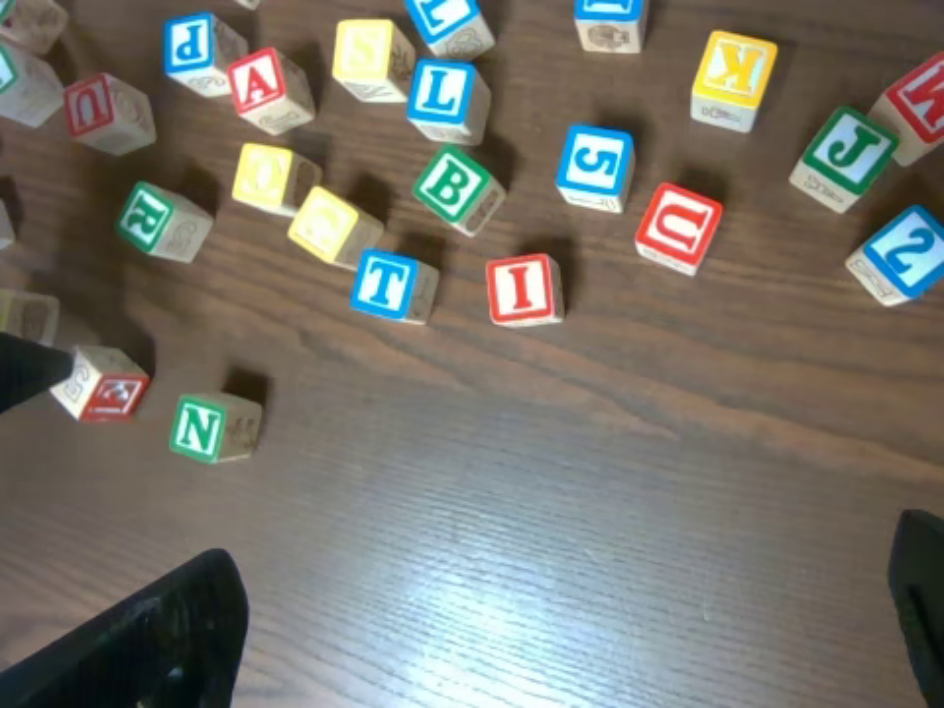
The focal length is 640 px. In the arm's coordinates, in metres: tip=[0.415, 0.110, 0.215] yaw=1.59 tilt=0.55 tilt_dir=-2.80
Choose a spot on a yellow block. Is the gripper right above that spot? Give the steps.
Yellow block: pixel (736, 67)
Going straight down, the gripper lands at: (632, 462)
Gap right in the image ~ 0.049 m
Gap up in the image ~ 0.175 m
Image right, in the arm's axes = (cos(yaw), sin(yaw)) = (cos(1.59), sin(1.59)) = (-0.019, 1.000)
Image up, in the arm's axes = (-sin(yaw), cos(yaw)) = (-1.000, -0.019)
Move = gap right * image right + gap up * image up = 0.049 * (-0.019, 1.000) + 0.175 * (-1.000, -0.019) = (-0.176, 0.046) m
Target = tip + move = (0.415, 0.110) + (-0.176, 0.046) = (0.239, 0.156) m
Distance to move = sqrt((-0.176)**2 + 0.046**2) = 0.182 m
Lined up (within 0.02 m)? 0.182 >= 0.02, so no
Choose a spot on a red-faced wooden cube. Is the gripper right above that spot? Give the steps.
Red-faced wooden cube: pixel (103, 390)
Going straight down, the gripper lands at: (632, 462)
Gap right in the image ~ -0.284 m
Gap up in the image ~ 0.034 m
Image right, in the arm's axes = (cos(yaw), sin(yaw)) = (cos(1.59), sin(1.59)) = (-0.019, 1.000)
Image up, in the arm's axes = (-sin(yaw), cos(yaw)) = (-1.000, -0.019)
Move = gap right * image right + gap up * image up = -0.284 * (-0.019, 1.000) + 0.034 * (-1.000, -0.019) = (-0.029, -0.285) m
Target = tip + move = (0.415, 0.110) + (-0.029, -0.285) = (0.386, -0.175) m
Distance to move = sqrt((-0.029)**2 + (-0.285)**2) = 0.286 m
Lined up (within 0.02 m)? 0.286 >= 0.02, so no
